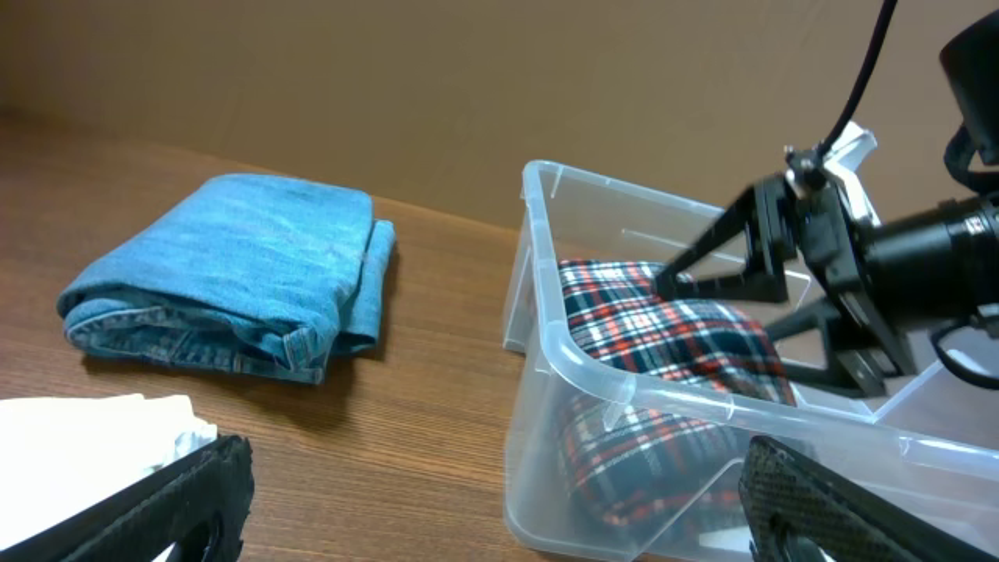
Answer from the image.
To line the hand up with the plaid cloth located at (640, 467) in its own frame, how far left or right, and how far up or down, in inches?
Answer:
right 2.5, down 4.1
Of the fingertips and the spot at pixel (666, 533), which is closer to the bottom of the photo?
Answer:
the spot at pixel (666, 533)
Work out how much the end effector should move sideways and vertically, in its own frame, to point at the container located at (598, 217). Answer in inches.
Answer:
right 3.3, down 2.8
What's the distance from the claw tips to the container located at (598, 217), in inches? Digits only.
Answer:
14.5
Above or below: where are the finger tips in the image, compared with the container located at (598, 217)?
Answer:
below
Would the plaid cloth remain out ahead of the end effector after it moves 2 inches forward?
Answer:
yes
